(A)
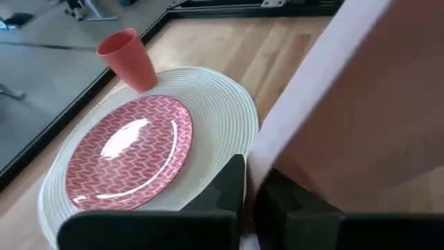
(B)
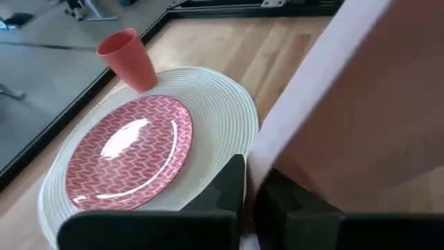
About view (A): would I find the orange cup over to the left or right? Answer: left
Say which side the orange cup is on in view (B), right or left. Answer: left
